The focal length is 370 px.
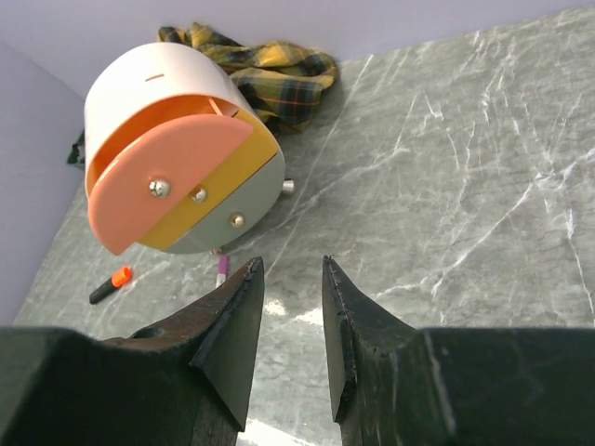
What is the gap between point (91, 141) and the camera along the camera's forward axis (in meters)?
0.412

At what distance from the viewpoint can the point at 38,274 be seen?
34.43 inches

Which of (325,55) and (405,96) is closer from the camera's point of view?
(405,96)

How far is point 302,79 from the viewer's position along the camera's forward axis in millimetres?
559

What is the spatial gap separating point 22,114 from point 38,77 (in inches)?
4.23

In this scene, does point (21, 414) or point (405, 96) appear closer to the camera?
point (21, 414)

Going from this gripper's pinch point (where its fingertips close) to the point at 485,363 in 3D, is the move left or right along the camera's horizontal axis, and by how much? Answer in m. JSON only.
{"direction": "right", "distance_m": 0.021}

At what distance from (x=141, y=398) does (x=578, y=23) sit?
59.9cm

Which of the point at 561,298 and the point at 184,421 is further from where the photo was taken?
the point at 561,298

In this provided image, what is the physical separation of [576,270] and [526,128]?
6.91 inches

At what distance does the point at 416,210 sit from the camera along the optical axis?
1.483ft

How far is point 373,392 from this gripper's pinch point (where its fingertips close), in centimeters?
9.7

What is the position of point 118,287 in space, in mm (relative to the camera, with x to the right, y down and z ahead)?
(-350, 125, 683)

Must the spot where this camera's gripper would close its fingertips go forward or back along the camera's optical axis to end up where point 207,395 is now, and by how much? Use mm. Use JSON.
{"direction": "back", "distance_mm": 75}

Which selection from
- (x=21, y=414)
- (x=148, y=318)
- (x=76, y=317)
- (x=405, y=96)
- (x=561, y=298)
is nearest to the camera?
(x=21, y=414)

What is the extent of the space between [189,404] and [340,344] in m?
0.034

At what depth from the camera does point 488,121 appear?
45.3 centimetres

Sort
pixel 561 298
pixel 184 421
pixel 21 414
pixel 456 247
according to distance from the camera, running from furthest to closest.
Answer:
pixel 456 247
pixel 561 298
pixel 184 421
pixel 21 414

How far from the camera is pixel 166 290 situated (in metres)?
0.618

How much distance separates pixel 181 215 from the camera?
1.529 ft

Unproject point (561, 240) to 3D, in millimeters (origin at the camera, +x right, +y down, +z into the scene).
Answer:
(256, 19, 361)

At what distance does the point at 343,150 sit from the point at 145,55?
295 mm

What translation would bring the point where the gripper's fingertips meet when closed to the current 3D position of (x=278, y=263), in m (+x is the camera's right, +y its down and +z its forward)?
(-0.032, 0.042, 0.374)

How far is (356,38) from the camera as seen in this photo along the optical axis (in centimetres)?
59.2

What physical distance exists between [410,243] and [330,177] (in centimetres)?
16.5

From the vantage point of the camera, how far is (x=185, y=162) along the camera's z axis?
0.376 metres

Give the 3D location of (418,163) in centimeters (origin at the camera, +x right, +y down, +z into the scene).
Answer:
(14.9, -7.5, 47.7)
